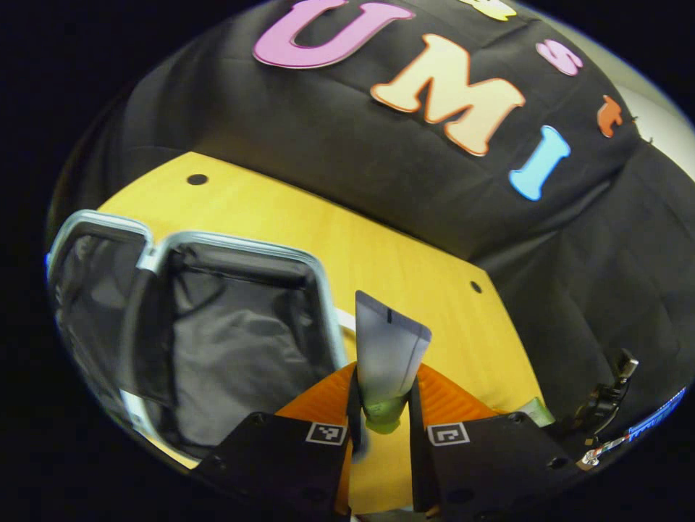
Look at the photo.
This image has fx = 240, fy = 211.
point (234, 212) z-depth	451 millimetres.
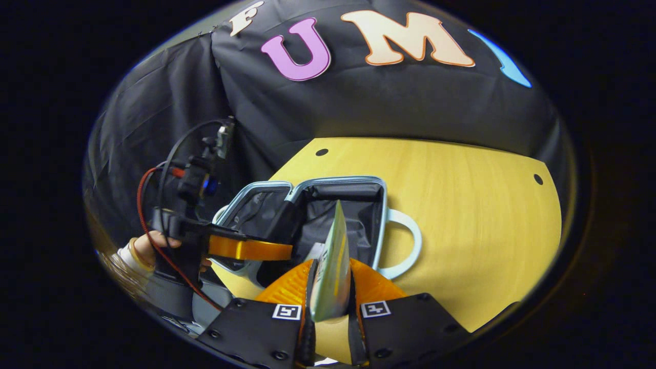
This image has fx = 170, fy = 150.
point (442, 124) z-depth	428 millimetres.
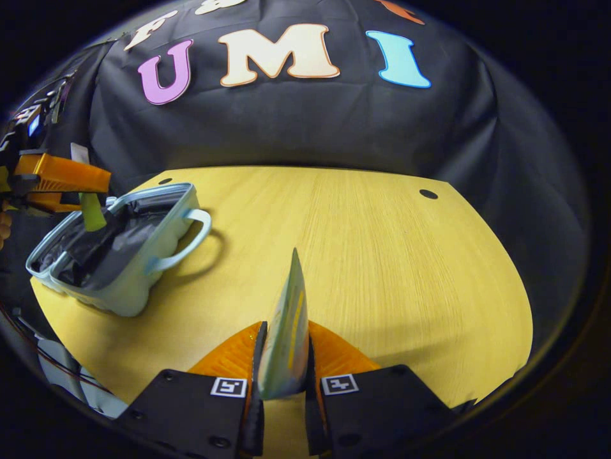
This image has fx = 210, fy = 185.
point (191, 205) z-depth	361 millimetres.
